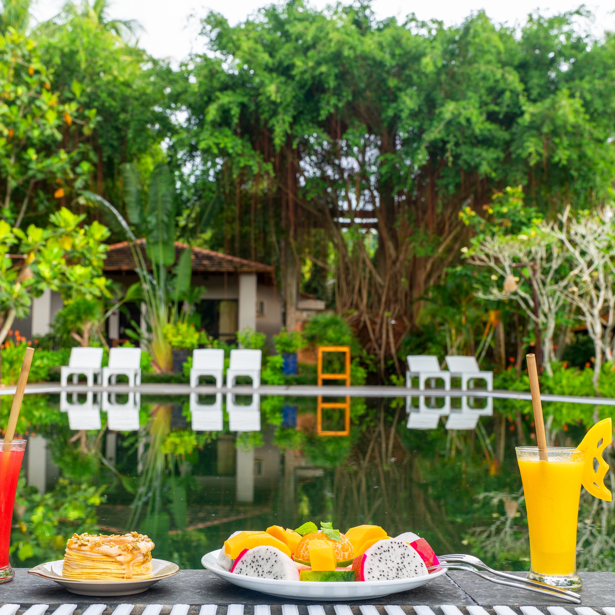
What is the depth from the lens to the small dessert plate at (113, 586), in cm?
105.4
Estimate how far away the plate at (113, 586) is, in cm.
105.4
